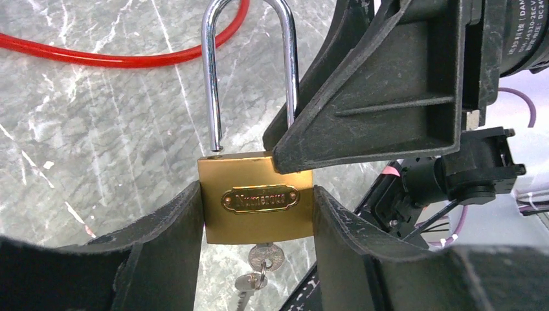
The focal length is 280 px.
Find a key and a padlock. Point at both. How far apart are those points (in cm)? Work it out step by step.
Key: at (265, 252), depth ≈ 15.0 cm
Padlock: at (256, 199), depth ≈ 13.7 cm
Difference in the image plane ≈ 3.1 cm
Depth difference = 15.0 − 13.7 = 1.3 cm
Straight-line distance = √(difference in the image plane² + depth difference²) = √(3.1² + 1.3²) = 3.4 cm
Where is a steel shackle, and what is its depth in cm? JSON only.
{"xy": [292, 66], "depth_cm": 12.7}
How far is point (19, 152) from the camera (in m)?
0.241
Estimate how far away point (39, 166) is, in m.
0.244
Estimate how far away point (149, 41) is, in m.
0.334
